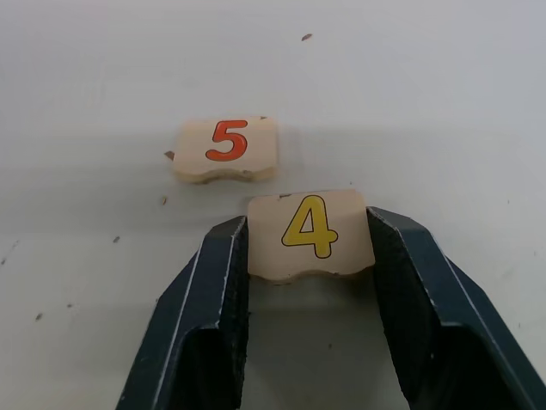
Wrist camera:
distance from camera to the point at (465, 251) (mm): 100
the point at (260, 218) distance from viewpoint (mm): 100
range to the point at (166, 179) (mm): 116
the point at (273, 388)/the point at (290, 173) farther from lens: point at (290, 173)
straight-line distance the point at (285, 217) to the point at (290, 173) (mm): 24
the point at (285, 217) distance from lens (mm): 99
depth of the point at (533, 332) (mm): 87
